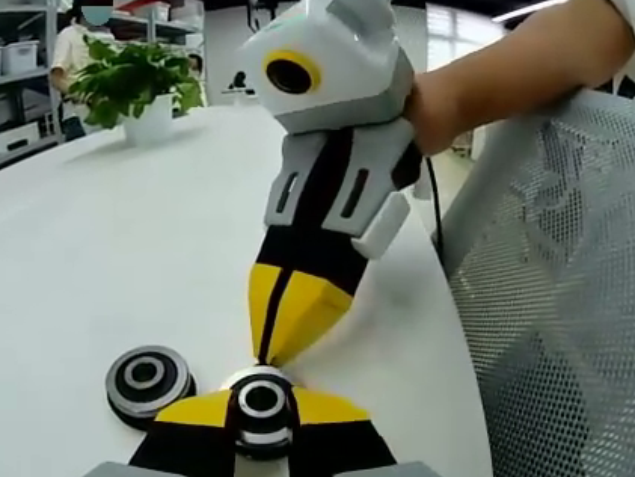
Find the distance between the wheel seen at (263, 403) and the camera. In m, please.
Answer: The depth is 0.115 meters.
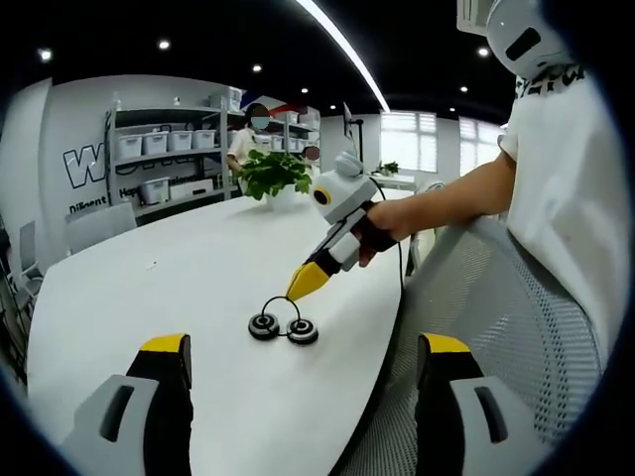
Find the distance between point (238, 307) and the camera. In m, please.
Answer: The depth is 0.330 meters.
